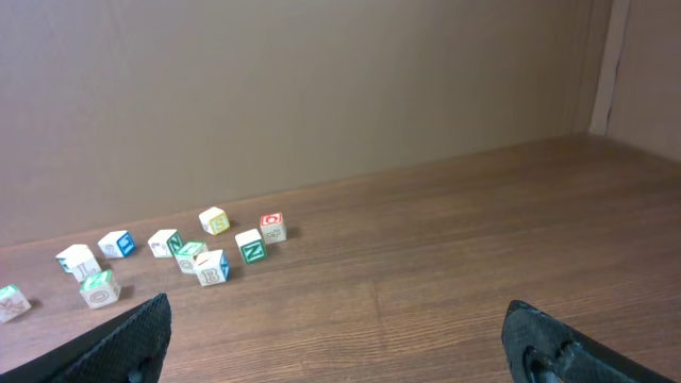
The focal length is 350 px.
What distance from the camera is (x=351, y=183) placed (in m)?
0.614

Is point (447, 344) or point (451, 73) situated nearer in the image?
point (447, 344)

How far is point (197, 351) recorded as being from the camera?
330 millimetres

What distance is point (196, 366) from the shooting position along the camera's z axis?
1.032ft

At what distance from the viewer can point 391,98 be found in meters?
0.586

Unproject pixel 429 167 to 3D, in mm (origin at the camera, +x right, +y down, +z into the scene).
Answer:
(165, -41, 619)

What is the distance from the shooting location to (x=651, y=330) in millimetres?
272

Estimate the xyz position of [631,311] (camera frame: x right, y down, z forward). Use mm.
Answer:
(251, 103, 291)

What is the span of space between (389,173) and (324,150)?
0.126 meters

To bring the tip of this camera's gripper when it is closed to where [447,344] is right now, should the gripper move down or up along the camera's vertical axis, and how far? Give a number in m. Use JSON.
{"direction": "down", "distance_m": 0.096}

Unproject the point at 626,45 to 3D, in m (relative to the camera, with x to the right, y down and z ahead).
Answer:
(0.469, -0.236, 0.554)

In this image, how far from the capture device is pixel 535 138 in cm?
64.5

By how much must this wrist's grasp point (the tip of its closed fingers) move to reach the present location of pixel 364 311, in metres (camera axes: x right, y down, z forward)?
(0.027, 0.085, 0.247)

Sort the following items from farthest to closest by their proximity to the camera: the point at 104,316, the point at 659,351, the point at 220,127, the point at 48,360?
the point at 220,127 > the point at 104,316 > the point at 659,351 > the point at 48,360

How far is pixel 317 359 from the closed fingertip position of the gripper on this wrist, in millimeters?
236

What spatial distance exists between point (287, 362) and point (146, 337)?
0.248m

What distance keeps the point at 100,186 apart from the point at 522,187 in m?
0.690

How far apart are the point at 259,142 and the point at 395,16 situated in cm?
29.8

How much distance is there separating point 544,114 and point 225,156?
57.8 centimetres

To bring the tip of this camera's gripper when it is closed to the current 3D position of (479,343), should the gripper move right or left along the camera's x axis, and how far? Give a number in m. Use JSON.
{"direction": "right", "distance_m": 0.120}

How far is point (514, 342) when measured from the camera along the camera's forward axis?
9.0 cm

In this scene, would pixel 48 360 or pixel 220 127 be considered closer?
pixel 48 360

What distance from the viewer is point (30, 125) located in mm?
541

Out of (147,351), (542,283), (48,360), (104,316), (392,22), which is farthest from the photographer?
(392,22)

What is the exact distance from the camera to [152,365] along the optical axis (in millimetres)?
87

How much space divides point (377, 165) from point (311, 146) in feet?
0.414

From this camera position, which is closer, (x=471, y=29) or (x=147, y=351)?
(x=147, y=351)
